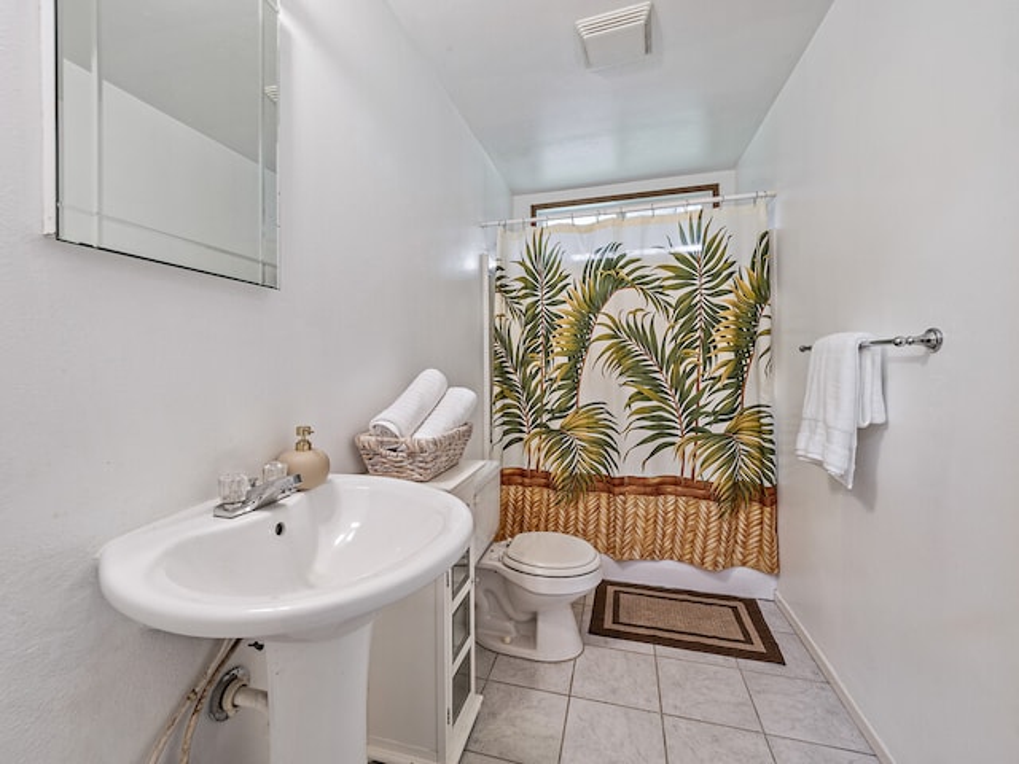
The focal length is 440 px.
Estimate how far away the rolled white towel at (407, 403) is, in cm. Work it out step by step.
Edge pixels: (373, 434), (440, 370)
Actual size ≈ 27.4 cm
Size in pixels = √((440 − 373)² + (434 − 370)²) = 93 px
Depth = focal length × actual size ÷ size in pixels = 440 × 27.4 ÷ 93 = 129.6 cm
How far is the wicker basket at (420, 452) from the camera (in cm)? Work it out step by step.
Edge pixels: (355, 447), (471, 435)
Actual size ≈ 31.7 cm
Size in pixels = √((471 − 355)² + (447 − 435)²) = 117 px
Depth = focal length × actual size ÷ size in pixels = 440 × 31.7 ÷ 117 = 119.2 cm
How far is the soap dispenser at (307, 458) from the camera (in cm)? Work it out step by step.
Edge pixels: (295, 428), (326, 481)
Actual size ≈ 12.7 cm
Size in pixels = √((326 − 295)² + (481 − 428)²) = 61 px
Depth = focal length × actual size ÷ size in pixels = 440 × 12.7 ÷ 61 = 91.6 cm
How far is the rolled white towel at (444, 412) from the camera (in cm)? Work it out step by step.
Edge pixels: (467, 388), (428, 439)
Actual size ≈ 20.1 cm
Size in pixels = √((467 − 428)² + (439 − 388)²) = 64 px
Depth = focal length × actual size ÷ size in pixels = 440 × 20.1 ÷ 64 = 138.2 cm
